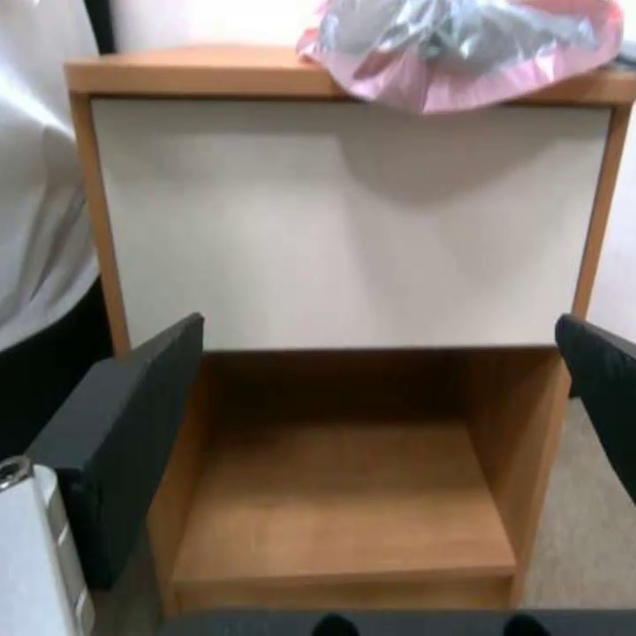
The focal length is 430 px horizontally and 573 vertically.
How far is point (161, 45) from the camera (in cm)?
55.5
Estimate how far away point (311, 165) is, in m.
0.299
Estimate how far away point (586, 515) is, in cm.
60.9
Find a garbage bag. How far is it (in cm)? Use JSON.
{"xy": [463, 44], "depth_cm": 23.7}
